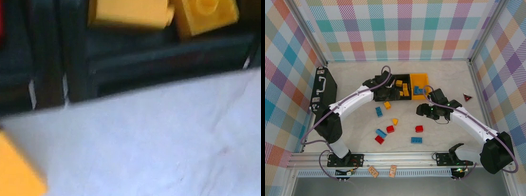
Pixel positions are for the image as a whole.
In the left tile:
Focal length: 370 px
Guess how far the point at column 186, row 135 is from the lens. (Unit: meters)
0.24m
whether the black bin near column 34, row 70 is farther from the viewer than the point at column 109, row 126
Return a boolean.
false
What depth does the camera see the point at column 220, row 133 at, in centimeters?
25cm
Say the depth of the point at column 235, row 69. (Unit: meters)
0.22m
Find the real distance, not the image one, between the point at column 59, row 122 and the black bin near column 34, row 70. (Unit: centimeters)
6cm
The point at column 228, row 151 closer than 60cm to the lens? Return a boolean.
true
